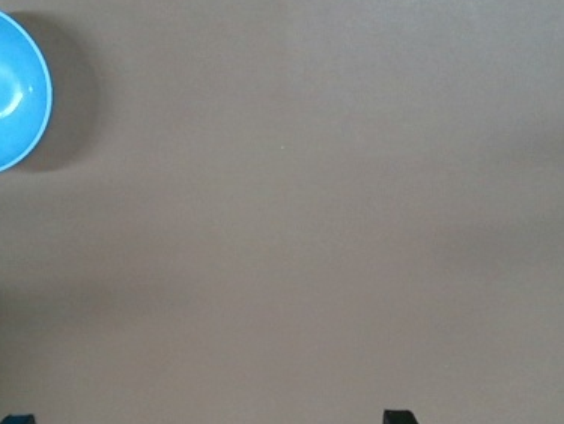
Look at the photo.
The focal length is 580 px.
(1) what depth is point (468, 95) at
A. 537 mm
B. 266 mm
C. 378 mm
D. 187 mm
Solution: A.
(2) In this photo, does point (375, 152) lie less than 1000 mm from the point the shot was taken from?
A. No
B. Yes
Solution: B.
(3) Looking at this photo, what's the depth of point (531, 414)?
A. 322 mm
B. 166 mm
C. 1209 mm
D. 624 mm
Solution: D.
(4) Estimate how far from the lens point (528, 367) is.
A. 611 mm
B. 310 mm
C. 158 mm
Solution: A.
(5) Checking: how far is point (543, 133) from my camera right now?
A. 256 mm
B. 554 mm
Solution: B.
